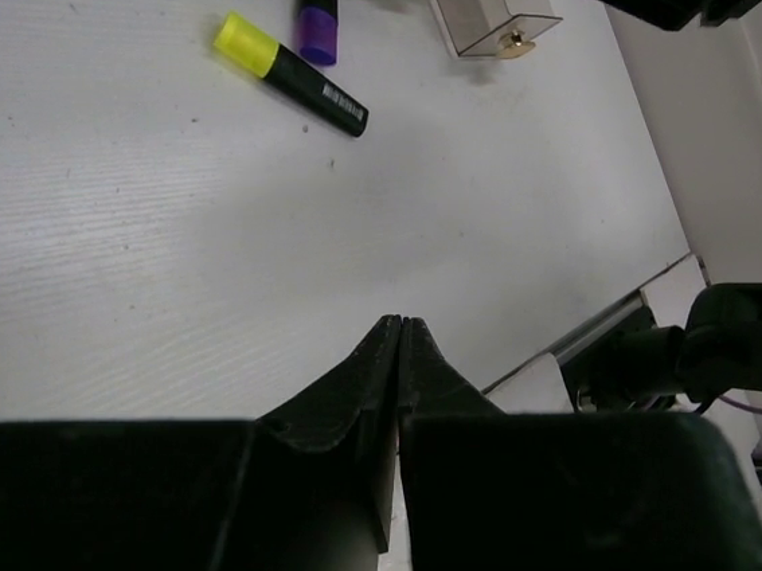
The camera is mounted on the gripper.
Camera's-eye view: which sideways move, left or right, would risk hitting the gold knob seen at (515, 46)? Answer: Right
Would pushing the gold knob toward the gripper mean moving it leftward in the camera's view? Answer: Yes
